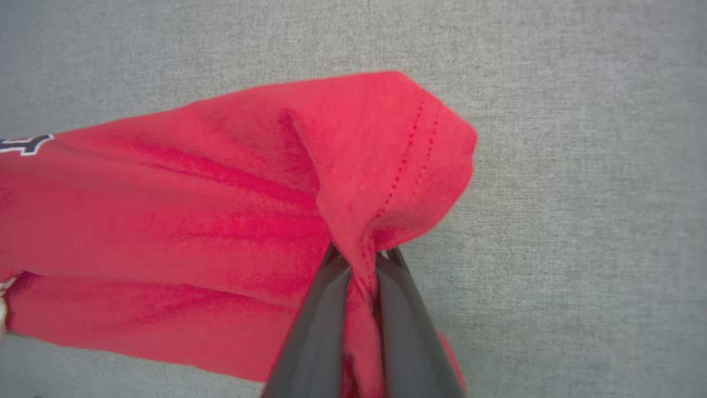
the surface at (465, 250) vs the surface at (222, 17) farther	surface at (222, 17)
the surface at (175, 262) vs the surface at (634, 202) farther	surface at (175, 262)
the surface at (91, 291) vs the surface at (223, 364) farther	surface at (91, 291)
